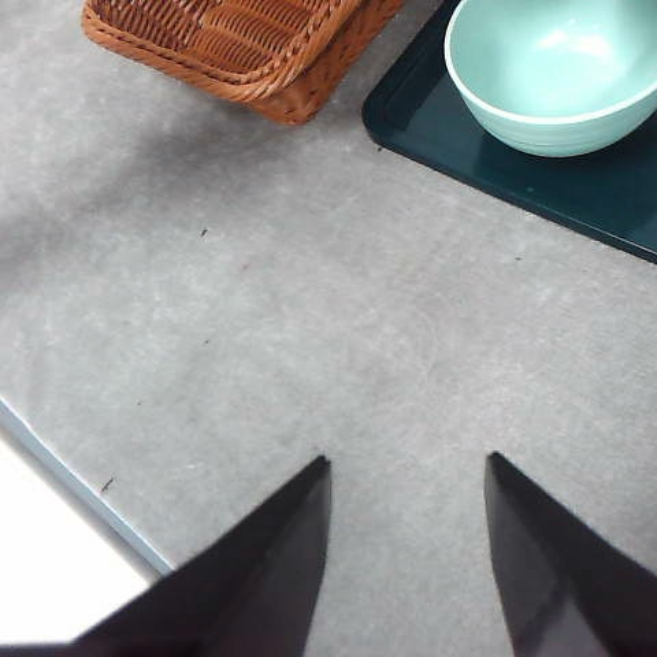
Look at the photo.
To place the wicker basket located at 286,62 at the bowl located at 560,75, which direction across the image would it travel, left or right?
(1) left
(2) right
(2) right
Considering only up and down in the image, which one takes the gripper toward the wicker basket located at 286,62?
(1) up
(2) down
(1) up
